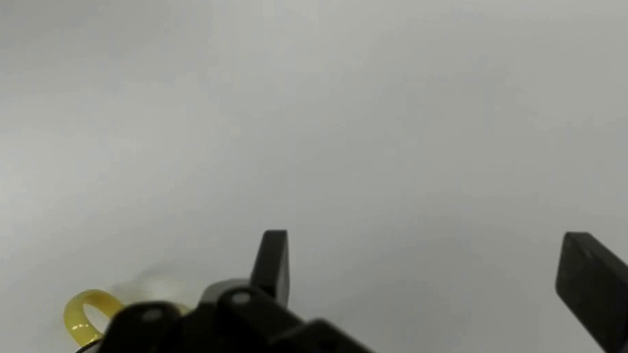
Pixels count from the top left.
**Can you tell how far pixel (124,42) is from the camera?**
Approximately 40.7 centimetres

**Can you tell how far pixel (454,345) is from the camera?**
Approximately 42.7 centimetres

**Can you tell how far pixel (585,5) is from the camera?**
Approximately 40.4 centimetres

**Can you tell how far pixel (412,2) is from the camera?**
Approximately 40.3 centimetres

**Can you tell how far pixel (70,231) is from the camera?**
Approximately 42.0 centimetres

**Can you tell how far pixel (165,221) is from the camera?**
Approximately 41.8 centimetres

